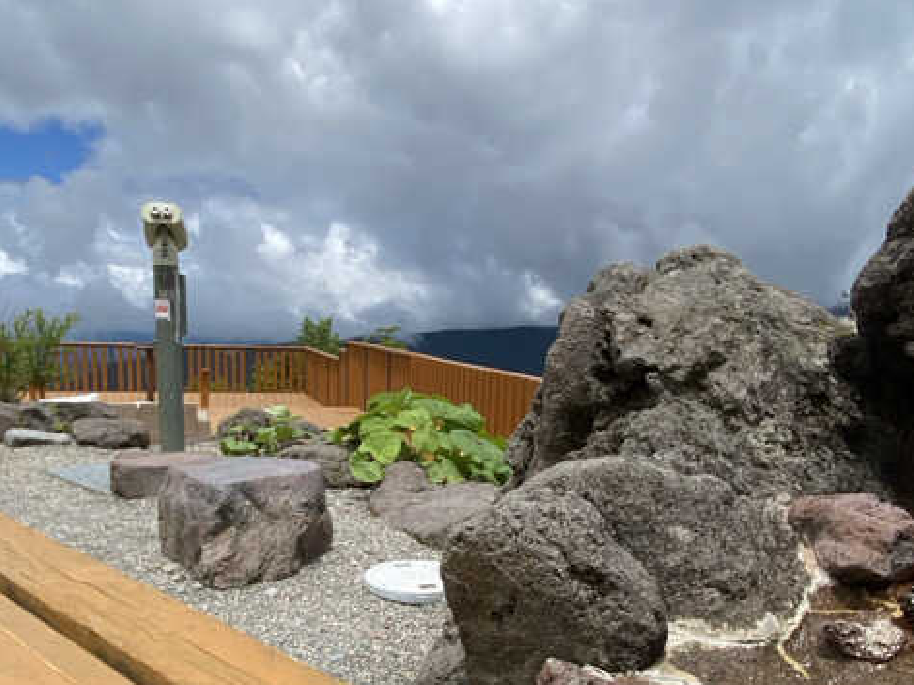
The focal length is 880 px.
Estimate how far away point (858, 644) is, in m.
2.20
